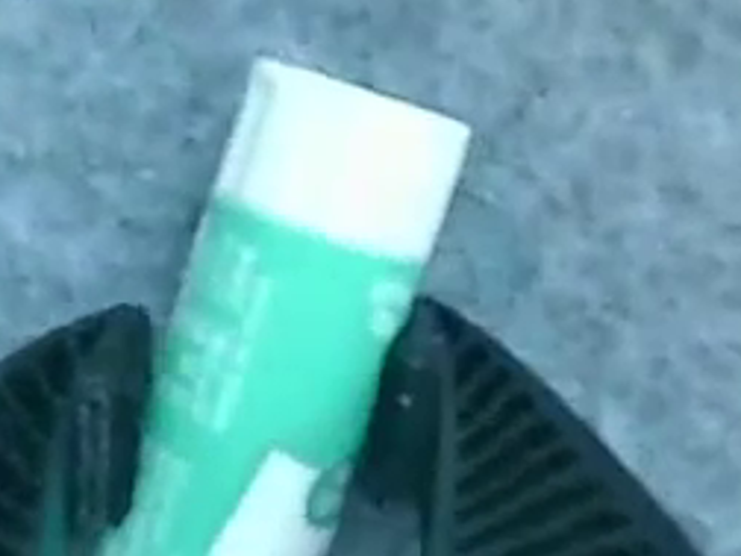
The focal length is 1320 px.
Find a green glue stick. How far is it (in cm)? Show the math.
Location: (307, 239)
Edge pixels: (149, 422), (344, 487)
Apparent span = sqrt((344 - 149)^2 + (487 - 422)^2) = 206 px
Actual span ≈ 1.8 cm
Depth = focal length * actual span / apparent span = 1320 * 1.8 / 206 = 11.5 cm
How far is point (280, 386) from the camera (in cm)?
11.0
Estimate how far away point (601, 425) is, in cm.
12.0
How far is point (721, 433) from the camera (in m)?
0.118
